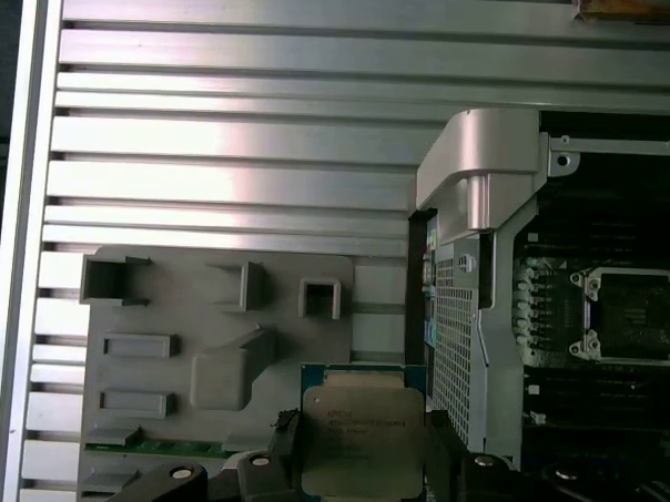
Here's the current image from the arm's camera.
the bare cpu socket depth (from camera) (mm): 340
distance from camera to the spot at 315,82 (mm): 384
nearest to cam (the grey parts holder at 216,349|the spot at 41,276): grey parts holder at 216,349
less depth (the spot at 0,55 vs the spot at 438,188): spot at 438,188
